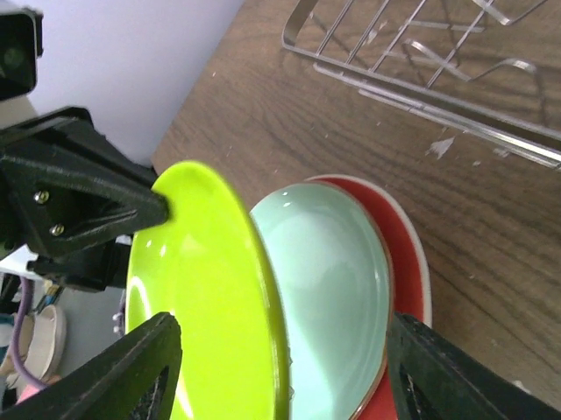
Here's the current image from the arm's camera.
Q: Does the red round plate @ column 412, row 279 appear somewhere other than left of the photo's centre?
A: yes
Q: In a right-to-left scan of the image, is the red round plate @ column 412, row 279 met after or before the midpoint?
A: before
